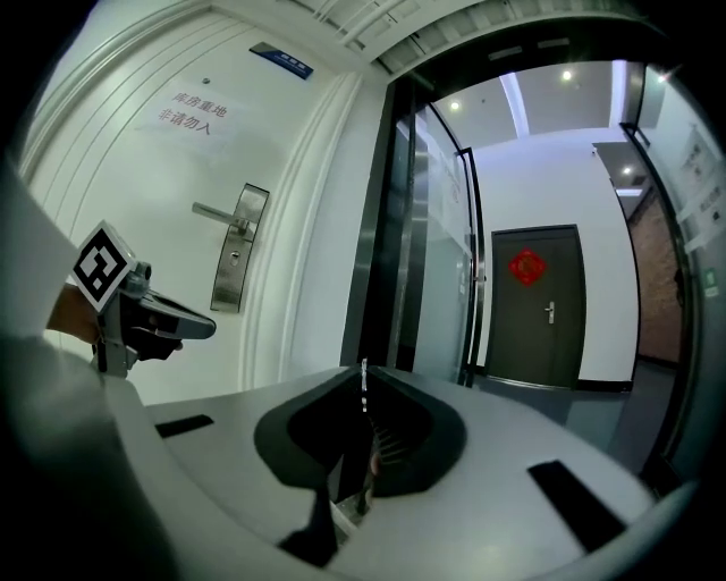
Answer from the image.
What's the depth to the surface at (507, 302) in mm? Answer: Roughly 2087 mm.
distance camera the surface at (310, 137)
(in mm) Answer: It's 439 mm away.
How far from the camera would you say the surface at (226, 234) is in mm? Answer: I'd estimate 338 mm.
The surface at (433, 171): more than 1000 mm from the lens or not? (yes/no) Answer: No
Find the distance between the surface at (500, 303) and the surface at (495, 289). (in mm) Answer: Straight line: 225 mm.
